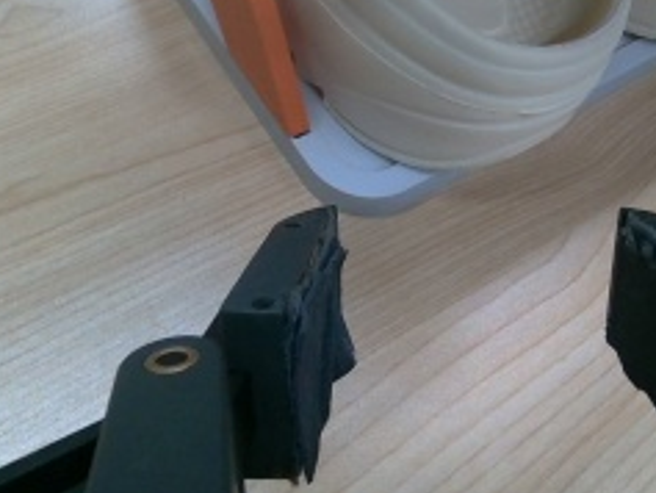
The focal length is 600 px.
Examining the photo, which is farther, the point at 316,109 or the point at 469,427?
the point at 316,109

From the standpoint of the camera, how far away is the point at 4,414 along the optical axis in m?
0.156

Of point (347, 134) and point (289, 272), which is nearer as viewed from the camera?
point (289, 272)

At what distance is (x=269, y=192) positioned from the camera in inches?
7.36

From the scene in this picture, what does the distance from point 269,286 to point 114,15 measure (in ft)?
0.535

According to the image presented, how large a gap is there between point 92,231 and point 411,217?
91 mm

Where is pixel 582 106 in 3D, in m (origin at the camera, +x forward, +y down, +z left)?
(0.212, -0.052, -0.094)

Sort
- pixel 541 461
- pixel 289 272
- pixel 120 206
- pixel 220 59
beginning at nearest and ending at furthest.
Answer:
pixel 289 272, pixel 541 461, pixel 120 206, pixel 220 59

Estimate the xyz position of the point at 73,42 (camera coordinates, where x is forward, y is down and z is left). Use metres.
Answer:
(0.203, -0.064, 0.079)

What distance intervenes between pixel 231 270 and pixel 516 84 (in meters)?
0.093

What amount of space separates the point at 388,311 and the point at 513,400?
0.144 feet

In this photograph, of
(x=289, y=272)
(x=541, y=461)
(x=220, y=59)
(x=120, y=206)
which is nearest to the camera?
(x=289, y=272)

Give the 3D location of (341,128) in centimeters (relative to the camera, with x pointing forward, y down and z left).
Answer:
(18.7, -3.6, -0.5)

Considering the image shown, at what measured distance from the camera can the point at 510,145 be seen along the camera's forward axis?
0.530 ft

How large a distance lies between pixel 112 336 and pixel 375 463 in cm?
7.6

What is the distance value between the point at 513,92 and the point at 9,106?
0.146 metres

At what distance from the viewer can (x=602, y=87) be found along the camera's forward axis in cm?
20.6

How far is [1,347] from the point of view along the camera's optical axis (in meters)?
0.163

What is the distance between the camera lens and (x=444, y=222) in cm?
18.8

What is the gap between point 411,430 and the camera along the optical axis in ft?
0.527

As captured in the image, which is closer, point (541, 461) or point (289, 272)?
point (289, 272)

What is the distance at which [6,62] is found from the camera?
19.7 centimetres

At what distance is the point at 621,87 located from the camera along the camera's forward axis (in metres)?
0.219
